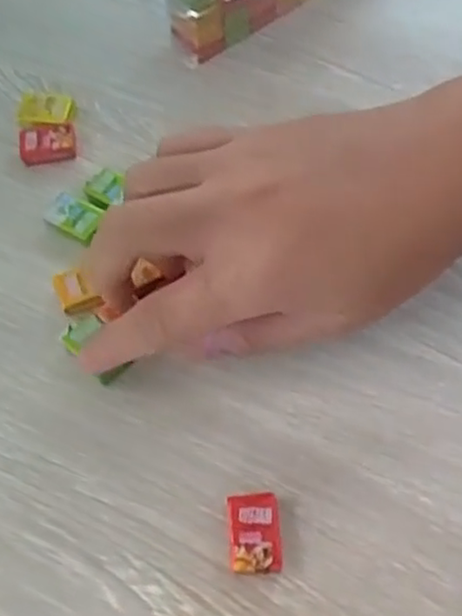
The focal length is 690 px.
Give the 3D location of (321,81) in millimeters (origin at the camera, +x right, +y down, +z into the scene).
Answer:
(45, -113, 343)

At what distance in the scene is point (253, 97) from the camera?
13.45 inches

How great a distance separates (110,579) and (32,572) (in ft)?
0.09

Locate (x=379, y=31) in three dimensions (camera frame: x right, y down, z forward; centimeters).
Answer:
(7.8, -14.4, 35.8)

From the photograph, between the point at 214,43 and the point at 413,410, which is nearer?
the point at 413,410

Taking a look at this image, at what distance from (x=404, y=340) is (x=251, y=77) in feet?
0.53

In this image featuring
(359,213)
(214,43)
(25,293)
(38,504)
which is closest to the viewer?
(359,213)

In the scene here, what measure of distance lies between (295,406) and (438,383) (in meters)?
0.06

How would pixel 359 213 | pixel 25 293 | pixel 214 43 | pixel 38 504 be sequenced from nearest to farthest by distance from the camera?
pixel 359 213
pixel 38 504
pixel 25 293
pixel 214 43

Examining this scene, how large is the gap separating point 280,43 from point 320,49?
2.1cm

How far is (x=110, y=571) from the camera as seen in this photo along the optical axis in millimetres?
240

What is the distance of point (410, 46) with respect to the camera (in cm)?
35.7

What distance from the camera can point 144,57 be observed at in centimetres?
36.0

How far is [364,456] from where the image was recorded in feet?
0.83

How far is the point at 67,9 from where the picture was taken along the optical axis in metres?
0.38

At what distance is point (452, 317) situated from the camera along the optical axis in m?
0.28

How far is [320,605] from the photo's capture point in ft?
0.76

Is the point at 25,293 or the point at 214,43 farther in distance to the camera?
the point at 214,43

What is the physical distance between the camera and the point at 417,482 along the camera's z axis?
24.6 centimetres

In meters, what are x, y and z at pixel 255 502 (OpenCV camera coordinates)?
(0.008, 0.067, 0.240)

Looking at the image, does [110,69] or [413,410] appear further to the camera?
[110,69]

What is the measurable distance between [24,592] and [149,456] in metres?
0.06

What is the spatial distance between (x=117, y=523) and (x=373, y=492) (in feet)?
0.30
